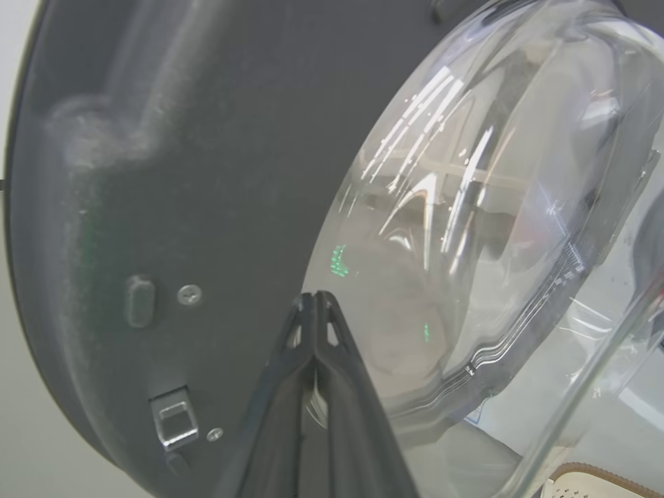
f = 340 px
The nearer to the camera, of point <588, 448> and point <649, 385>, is point <649, 385>.
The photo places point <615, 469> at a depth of 17.4 inches.
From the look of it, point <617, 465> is 17.3 inches from the camera.
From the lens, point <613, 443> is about 17.1 inches away.
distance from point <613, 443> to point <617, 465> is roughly 1.5 inches
